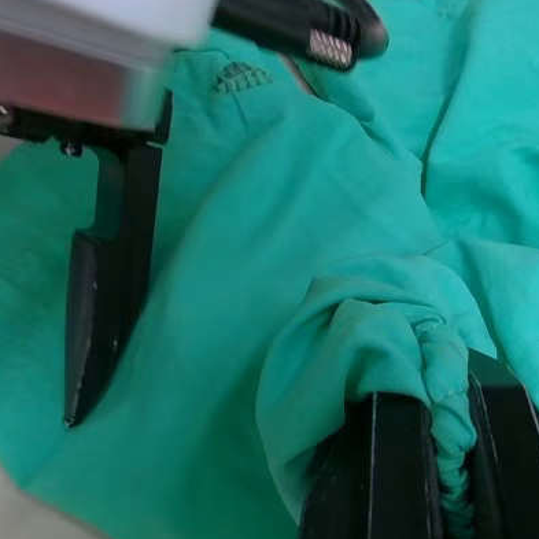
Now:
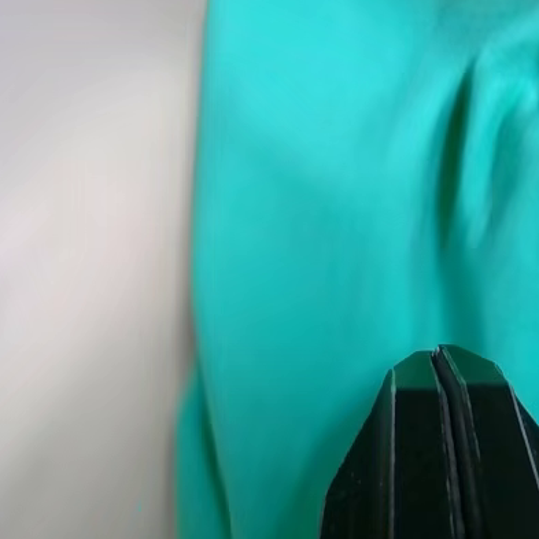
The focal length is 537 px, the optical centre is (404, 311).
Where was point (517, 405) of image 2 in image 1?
on the gripper
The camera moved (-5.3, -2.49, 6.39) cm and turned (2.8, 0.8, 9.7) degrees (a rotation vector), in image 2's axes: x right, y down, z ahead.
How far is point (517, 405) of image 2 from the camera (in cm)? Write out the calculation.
Same point in image 1: it moves with the camera, so can't triangulate
Depth ≈ 7.4 cm
